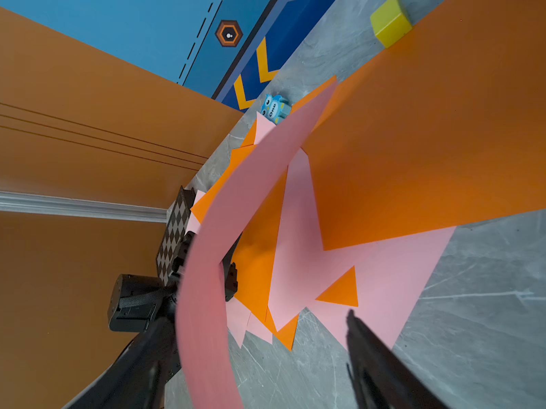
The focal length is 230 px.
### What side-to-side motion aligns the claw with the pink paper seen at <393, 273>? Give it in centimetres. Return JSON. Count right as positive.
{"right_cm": 14.4}

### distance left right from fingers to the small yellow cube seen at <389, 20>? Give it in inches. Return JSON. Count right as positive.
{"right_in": 5.7}

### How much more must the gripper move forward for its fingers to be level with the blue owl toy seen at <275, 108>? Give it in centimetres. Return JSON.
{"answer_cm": 38.5}

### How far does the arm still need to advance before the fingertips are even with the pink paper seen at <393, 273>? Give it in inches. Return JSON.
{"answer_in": 5.0}

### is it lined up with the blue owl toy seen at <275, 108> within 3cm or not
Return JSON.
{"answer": false}

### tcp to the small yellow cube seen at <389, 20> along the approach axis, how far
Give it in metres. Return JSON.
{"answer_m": 0.250}

